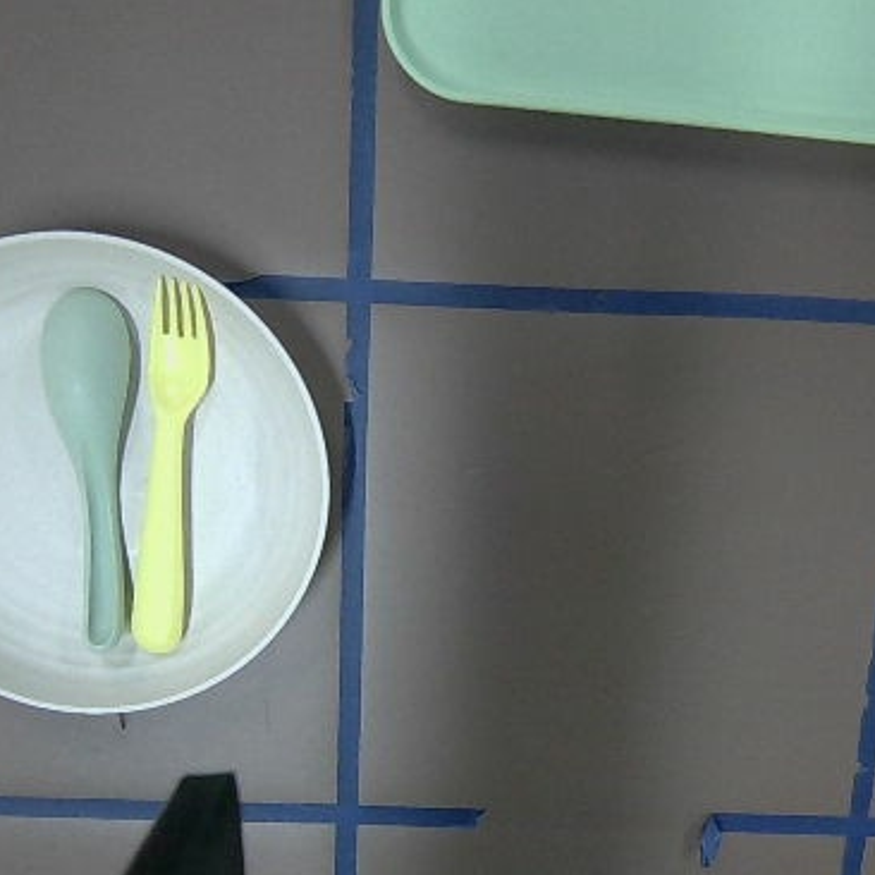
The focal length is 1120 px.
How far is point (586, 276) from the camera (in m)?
0.458
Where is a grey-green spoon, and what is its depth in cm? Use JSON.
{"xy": [87, 338], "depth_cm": 44.4}
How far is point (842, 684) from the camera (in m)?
0.506
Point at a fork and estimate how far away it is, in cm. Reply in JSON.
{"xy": [178, 328], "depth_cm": 44.5}
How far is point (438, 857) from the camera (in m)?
0.521
